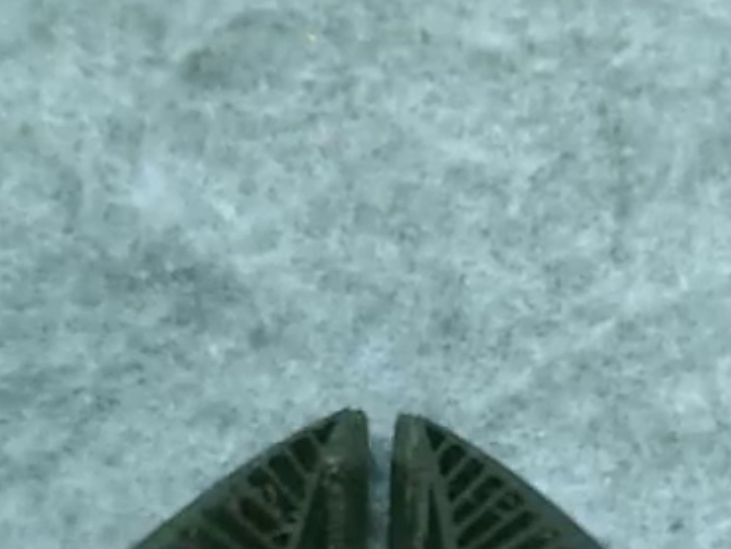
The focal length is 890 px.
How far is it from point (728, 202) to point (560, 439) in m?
0.040

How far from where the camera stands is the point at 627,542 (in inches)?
4.74

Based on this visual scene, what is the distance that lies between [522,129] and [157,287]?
5.3 centimetres

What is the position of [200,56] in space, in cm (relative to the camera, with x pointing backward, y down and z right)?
(-11.8, -2.9, -2.1)

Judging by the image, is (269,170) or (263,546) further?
(269,170)

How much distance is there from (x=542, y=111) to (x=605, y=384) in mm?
38

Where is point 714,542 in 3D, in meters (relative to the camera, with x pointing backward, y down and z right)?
(-0.120, 0.037, 0.048)

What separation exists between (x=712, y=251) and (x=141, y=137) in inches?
3.08

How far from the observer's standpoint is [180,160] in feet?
0.389

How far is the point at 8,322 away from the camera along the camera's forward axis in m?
0.119

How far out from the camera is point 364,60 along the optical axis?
0.119 metres

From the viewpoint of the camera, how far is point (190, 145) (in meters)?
0.119

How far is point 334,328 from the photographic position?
120mm

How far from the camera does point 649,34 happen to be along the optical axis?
0.392ft

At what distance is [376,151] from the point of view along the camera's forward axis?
4.70 inches

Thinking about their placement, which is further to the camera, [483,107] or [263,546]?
[483,107]

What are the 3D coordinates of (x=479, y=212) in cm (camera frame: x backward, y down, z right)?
(-12.0, -0.8, 1.5)

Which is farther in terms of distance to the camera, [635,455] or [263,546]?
[635,455]

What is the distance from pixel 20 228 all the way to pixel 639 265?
82mm

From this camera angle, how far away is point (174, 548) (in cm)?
9.5

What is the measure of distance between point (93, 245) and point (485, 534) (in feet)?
0.203
